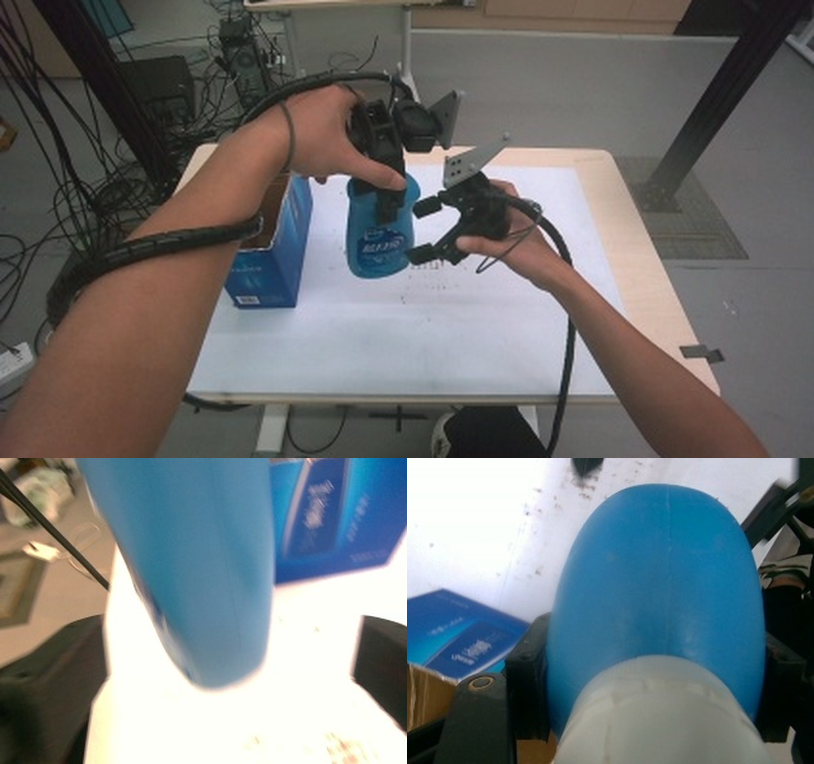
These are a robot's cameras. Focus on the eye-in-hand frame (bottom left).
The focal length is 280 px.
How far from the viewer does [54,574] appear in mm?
1571

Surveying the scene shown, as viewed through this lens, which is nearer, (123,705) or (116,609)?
(123,705)

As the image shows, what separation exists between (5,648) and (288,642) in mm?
1394

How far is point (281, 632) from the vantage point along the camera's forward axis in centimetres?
32.4

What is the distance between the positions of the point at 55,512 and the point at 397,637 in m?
2.328

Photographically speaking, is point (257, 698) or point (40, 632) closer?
point (257, 698)

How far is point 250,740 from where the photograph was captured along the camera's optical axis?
255 millimetres

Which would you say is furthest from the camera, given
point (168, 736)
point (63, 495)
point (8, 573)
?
point (63, 495)

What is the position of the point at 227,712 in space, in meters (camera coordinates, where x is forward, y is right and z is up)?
(0.274, 0.023, -0.100)

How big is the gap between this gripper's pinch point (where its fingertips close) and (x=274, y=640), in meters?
0.220

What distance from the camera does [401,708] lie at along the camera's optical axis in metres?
0.077

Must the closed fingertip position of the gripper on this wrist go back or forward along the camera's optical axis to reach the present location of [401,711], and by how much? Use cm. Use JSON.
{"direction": "back", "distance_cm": 3.6}

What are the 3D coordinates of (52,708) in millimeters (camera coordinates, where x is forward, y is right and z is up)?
(61, -34, -22)

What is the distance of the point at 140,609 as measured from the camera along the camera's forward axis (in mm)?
375

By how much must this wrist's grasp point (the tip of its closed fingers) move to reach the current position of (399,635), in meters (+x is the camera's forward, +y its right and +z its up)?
(-0.035, 0.047, -0.001)

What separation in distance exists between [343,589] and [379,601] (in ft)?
0.142

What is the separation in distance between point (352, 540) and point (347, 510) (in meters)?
0.046

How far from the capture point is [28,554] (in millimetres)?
1735

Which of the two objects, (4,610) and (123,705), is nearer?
(123,705)

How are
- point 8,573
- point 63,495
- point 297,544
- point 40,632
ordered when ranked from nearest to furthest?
point 297,544, point 40,632, point 8,573, point 63,495

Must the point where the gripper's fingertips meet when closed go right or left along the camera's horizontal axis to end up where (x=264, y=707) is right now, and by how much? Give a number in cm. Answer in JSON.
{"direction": "right", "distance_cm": 5.1}

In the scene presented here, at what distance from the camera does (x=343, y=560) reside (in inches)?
13.66

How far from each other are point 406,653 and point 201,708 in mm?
231

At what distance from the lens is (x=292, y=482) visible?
0.260 m

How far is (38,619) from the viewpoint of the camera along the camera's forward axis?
1.358 m

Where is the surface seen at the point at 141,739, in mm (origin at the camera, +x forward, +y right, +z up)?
(268, -60, -124)

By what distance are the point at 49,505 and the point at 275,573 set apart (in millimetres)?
2184
